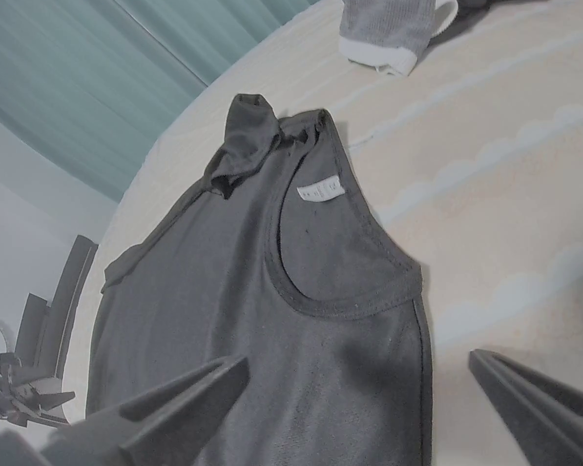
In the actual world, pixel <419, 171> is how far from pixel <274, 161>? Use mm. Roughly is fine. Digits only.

150

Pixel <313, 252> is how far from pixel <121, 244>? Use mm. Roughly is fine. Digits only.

693

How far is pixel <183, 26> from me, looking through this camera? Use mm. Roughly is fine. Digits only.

1190

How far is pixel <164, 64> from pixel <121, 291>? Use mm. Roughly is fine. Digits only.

1535

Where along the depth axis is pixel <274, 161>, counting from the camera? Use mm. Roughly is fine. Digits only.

252

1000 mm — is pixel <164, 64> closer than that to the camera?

no

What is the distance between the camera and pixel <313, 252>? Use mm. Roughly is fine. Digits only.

168

